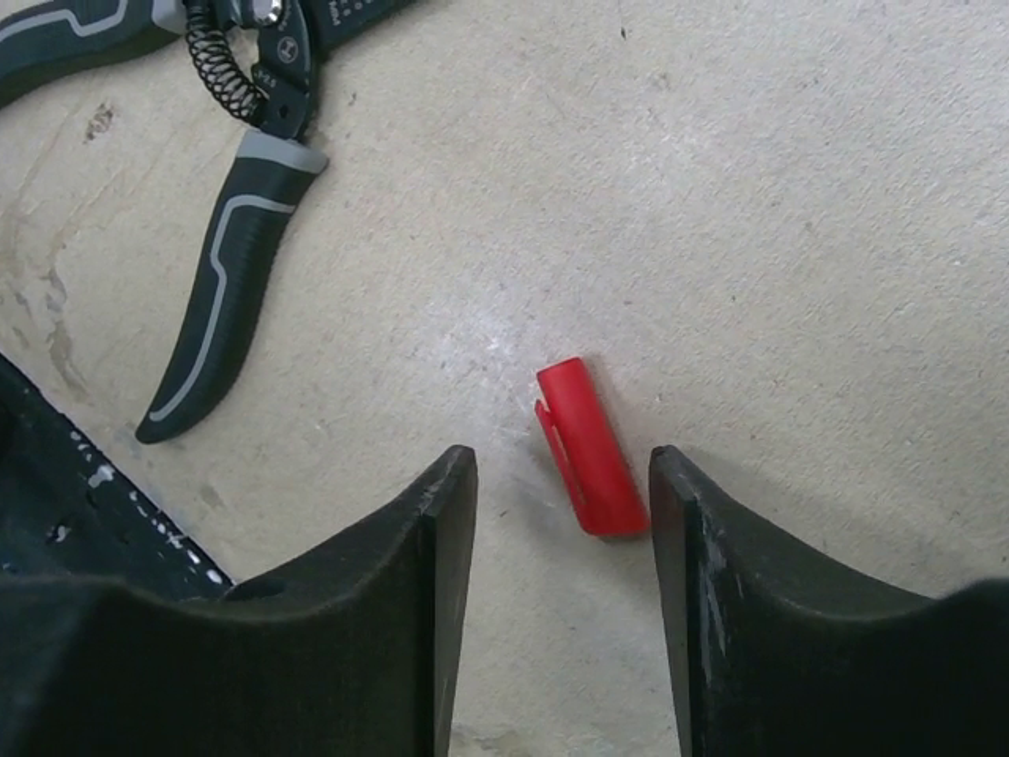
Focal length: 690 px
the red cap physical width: 15 millimetres
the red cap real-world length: 42 millimetres
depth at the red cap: 155 millimetres
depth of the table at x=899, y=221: 132 millimetres
